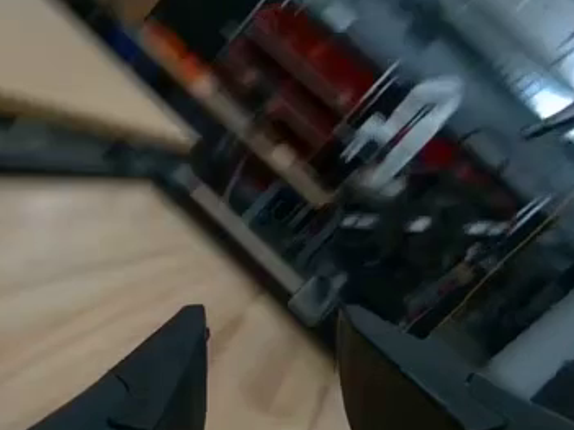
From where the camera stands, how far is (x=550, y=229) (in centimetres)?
413.8

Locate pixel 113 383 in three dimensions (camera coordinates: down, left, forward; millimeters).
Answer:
(22, 23, 67)

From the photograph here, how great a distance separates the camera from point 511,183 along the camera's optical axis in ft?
13.412

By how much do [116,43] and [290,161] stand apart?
1.230 meters

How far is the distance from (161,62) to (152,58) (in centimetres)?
5.7

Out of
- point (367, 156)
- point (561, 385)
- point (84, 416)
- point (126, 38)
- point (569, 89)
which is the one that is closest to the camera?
point (84, 416)

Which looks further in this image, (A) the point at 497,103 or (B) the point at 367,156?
(A) the point at 497,103

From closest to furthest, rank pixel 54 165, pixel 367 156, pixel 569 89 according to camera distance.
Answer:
1. pixel 54 165
2. pixel 367 156
3. pixel 569 89

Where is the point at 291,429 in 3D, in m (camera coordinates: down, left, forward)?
(0.215, -0.004, 0.524)

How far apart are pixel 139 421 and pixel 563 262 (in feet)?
15.129

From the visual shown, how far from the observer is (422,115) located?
247.9 cm

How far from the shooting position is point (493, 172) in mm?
4064

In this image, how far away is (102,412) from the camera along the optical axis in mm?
60

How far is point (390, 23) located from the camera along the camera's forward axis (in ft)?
12.840

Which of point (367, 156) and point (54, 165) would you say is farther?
point (367, 156)

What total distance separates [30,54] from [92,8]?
100.91 inches

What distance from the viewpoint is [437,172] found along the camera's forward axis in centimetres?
65.4

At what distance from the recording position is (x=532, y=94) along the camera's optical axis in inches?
153.69

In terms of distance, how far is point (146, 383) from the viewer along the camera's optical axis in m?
0.068

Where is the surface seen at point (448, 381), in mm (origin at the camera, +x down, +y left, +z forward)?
(23, -22, 75)

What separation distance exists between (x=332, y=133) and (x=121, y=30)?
5.424ft

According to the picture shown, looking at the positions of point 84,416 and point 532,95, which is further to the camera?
point 532,95

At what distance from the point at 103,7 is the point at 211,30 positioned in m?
1.280
